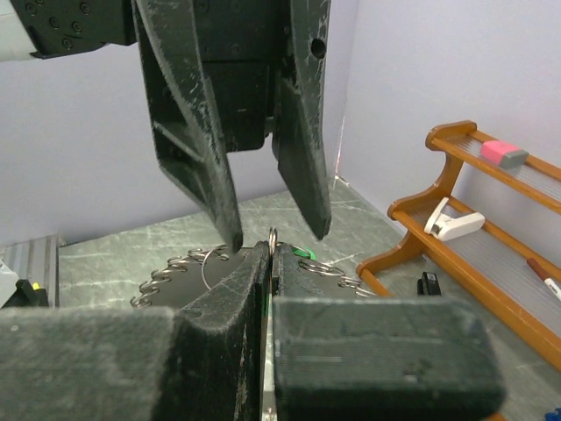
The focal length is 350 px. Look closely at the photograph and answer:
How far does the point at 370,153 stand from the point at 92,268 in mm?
686

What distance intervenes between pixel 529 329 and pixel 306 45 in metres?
0.469

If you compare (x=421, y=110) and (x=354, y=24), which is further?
(x=354, y=24)

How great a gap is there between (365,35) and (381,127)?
212 mm

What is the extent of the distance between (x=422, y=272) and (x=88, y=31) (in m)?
0.691

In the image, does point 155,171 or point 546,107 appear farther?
point 155,171

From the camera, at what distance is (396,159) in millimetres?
808

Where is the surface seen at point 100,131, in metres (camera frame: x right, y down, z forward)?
(-0.366, -0.151, 0.671)

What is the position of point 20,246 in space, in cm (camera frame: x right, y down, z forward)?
(-55.4, 8.1, 70.9)

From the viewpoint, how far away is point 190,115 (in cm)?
13.6

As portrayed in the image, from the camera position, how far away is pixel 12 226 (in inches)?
27.36

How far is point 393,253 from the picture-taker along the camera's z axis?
70.1 centimetres

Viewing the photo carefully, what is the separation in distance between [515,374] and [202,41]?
0.658m

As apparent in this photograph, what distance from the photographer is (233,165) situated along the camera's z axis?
85.5 centimetres

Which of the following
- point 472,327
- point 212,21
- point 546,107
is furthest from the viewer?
point 546,107

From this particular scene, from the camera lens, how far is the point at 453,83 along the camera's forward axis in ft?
2.050

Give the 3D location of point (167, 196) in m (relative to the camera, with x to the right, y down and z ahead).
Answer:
(-0.284, -0.027, 0.820)

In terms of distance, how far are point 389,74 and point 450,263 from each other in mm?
446

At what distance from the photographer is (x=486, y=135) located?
572mm

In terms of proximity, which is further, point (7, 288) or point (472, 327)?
point (7, 288)

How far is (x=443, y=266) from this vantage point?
717mm

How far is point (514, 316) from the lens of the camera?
0.447 m

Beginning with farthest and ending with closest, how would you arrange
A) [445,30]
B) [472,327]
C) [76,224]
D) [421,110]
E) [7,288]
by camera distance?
1. [76,224]
2. [421,110]
3. [445,30]
4. [7,288]
5. [472,327]
